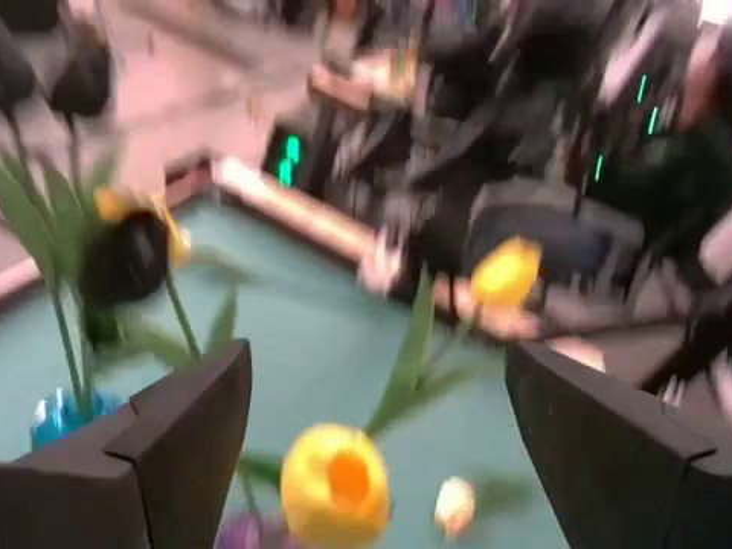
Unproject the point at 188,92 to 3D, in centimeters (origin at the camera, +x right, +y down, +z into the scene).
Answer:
(-118.0, -120.9, 321.7)

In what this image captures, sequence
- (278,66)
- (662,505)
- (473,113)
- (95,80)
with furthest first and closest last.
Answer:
(278,66) → (473,113) → (95,80) → (662,505)

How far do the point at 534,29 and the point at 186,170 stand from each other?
1.526 meters

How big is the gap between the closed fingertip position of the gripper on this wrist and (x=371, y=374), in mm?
529

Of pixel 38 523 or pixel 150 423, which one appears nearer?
pixel 38 523

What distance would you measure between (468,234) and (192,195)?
0.425 metres

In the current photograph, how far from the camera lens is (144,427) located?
6.3 cm

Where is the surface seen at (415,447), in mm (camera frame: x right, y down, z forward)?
(55, 196, 562)

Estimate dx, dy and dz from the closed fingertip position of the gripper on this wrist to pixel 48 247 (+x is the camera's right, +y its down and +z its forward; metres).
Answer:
(-0.191, -0.036, 0.170)

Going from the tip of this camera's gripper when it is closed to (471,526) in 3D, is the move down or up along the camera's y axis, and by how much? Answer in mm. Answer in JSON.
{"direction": "down", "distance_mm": 240}

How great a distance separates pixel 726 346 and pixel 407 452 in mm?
437

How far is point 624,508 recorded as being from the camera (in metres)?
0.071

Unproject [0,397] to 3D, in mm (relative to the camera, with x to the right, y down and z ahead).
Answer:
(-323, 109, 416)

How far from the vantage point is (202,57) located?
12.436 ft

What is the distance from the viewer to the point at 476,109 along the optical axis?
39.3cm

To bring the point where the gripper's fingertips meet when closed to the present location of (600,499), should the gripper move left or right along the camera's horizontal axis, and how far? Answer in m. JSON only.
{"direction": "right", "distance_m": 0.031}

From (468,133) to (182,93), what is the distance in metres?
3.252

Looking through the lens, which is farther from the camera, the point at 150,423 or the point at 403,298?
the point at 403,298

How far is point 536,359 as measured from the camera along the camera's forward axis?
95mm

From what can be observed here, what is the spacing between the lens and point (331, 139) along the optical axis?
1842 mm

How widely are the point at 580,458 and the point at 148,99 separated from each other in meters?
3.330

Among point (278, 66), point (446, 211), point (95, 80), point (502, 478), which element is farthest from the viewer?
point (278, 66)

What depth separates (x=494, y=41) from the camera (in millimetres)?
362

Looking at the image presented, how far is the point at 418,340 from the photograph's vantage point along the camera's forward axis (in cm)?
33.8

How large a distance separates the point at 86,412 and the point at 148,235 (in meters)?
0.230

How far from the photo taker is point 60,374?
455 millimetres

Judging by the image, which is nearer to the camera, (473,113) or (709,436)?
(709,436)
